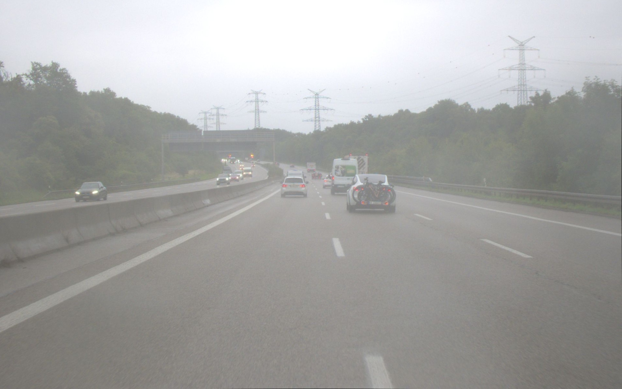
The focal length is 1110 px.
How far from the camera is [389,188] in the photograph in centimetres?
4348

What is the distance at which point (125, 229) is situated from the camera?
28.8m

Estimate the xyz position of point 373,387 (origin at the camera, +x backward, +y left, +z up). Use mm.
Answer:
(-8097, -472, -1426)

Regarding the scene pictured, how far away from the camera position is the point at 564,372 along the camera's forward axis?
8.80 metres

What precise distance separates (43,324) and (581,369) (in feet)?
17.9

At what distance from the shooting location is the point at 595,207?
46.4 meters

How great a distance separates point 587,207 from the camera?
4765cm

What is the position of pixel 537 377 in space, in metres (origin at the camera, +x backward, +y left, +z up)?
(-8.58, -1.76, -1.44)

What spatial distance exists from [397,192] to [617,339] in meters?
32.6

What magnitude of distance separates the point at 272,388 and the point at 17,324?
4313mm

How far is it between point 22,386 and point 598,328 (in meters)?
6.06

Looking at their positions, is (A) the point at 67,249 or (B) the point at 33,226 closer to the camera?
(B) the point at 33,226

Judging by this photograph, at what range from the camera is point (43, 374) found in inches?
338

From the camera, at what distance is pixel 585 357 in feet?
31.2

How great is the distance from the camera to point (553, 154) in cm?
7524

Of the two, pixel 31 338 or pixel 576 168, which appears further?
pixel 576 168

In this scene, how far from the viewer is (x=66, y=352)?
31.7 feet

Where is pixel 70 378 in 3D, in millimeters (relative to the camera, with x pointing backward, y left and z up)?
(-8464, 1816, -1423)

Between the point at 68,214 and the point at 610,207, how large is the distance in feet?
96.8

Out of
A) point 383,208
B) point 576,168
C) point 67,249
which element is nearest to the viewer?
point 67,249

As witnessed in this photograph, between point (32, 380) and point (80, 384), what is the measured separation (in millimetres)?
497

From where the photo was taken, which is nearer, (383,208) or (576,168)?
(383,208)

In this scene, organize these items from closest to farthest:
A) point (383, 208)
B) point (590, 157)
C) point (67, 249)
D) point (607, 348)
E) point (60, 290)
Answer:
1. point (607, 348)
2. point (60, 290)
3. point (67, 249)
4. point (383, 208)
5. point (590, 157)
